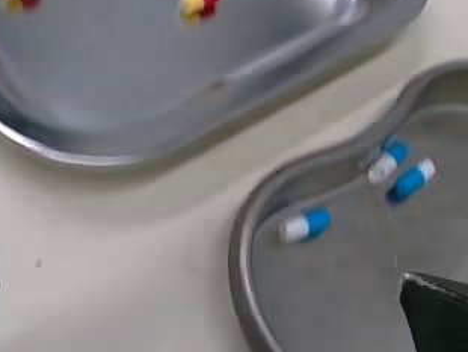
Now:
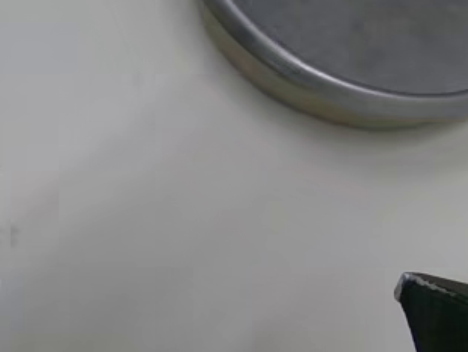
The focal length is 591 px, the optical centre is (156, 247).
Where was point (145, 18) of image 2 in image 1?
[182, 314]
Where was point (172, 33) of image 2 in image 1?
[207, 332]
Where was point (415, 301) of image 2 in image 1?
on the gripper
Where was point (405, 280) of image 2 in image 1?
on the gripper
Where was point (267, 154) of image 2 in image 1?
out of view
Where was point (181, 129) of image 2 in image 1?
out of view
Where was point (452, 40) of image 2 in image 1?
out of view
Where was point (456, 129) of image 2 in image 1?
out of view
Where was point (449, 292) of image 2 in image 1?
on the gripper
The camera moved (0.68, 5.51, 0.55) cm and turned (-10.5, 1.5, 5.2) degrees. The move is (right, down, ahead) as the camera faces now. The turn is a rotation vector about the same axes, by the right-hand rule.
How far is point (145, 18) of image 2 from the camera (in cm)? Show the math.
Same point in image 1: (182, 314)
Lens distortion: small
With the camera's turn undone = (182, 314) rotated by (10.5, -1.5, -5.2) degrees = (167, 204)
Parallax in y = 204 - 18 = 186 px
Pixels from centre = 204 - 247 = -43 px
Depth = (focal length * move down - pixels from centre * move ahead) / parallax = (591 * 5.51 - (-43) * 0.55) / 186 = (3256.41 - (-23.65)) / 186 = 3280.06 / 186 = 17.6 cm
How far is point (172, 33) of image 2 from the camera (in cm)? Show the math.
Same point in image 1: (207, 332)
Lens distortion: small
With the camera's turn undone = (207, 332) rotated by (10.5, -1.5, -5.2) degrees = (194, 219)
Parallax in y = 219 - 33 = 186 px
Pixels from centre = 219 - 247 = -28 px
Depth = (focal length * move down - pixels from centre * move ahead) / parallax = (591 * 5.51 - (-28) * 0.55) / 186 = (3256.41 - (-15.4)) / 186 = 3271.81 / 186 = 17.6 cm
